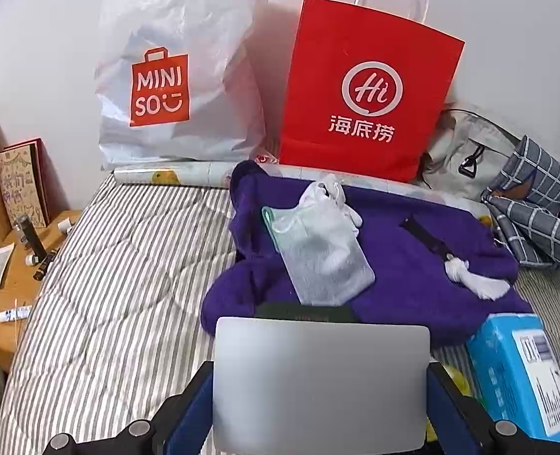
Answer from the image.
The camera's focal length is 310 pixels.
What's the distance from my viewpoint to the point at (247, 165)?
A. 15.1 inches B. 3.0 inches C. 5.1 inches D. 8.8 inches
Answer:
A
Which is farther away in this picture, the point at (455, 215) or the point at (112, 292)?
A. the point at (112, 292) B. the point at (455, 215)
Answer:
B
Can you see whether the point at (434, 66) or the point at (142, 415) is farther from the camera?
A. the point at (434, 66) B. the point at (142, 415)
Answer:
A
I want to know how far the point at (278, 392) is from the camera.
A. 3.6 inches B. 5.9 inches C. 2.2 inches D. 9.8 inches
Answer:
A
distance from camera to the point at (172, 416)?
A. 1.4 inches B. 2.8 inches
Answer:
B
